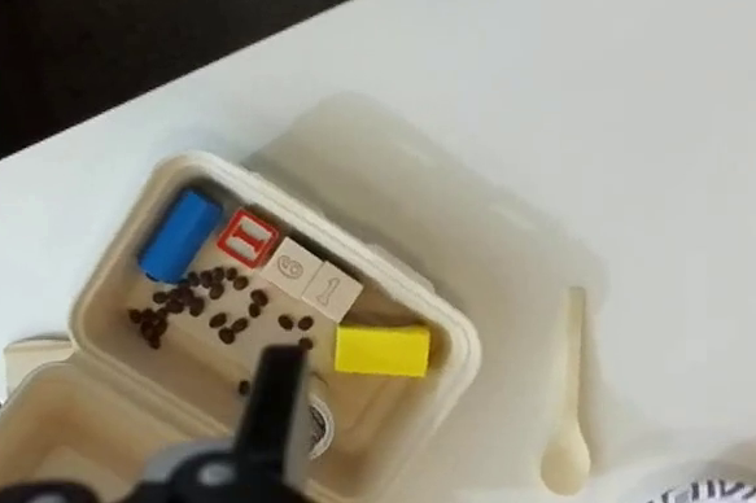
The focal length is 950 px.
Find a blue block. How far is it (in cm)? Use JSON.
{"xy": [179, 235], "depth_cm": 61.2}
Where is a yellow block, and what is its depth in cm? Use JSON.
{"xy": [381, 349], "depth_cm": 61.9}
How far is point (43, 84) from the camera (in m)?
1.36
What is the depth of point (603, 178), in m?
0.64
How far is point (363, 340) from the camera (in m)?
0.62
